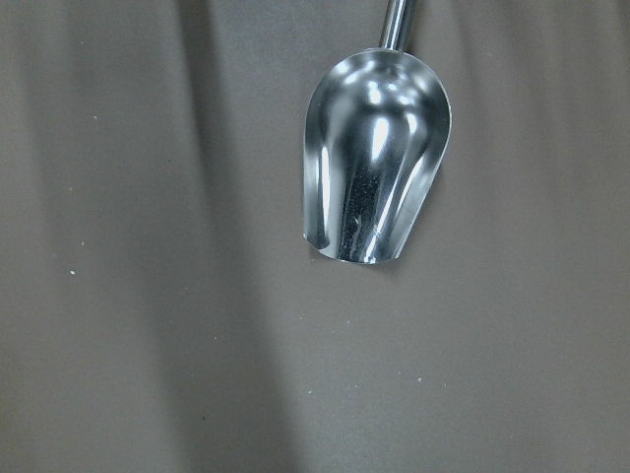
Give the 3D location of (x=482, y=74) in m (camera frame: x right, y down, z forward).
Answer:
(0.125, -0.120, 0.340)

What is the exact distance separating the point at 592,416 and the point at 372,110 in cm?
28.2

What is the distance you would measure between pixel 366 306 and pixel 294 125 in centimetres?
14.7

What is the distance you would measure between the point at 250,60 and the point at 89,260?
0.194 metres

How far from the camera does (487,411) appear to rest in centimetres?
34.4

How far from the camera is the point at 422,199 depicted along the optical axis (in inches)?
12.70

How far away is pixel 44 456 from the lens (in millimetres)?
347

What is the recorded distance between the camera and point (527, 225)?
34.2 cm

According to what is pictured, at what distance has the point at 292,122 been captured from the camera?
0.343 meters

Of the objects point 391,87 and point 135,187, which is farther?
point 135,187

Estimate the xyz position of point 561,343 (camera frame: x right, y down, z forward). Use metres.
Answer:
(0.185, 0.082, 0.343)

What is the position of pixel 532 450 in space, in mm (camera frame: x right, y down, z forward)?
(164, 164, 344)

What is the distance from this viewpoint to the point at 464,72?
0.341 meters

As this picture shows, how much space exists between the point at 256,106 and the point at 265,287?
136 millimetres

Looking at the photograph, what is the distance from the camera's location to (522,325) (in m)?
0.343

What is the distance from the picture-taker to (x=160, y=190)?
344 millimetres

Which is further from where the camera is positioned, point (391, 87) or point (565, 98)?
point (565, 98)

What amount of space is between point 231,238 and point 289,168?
0.069 m

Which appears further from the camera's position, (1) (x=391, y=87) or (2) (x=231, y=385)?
(2) (x=231, y=385)

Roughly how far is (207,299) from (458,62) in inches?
10.21

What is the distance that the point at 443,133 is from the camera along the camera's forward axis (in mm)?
309
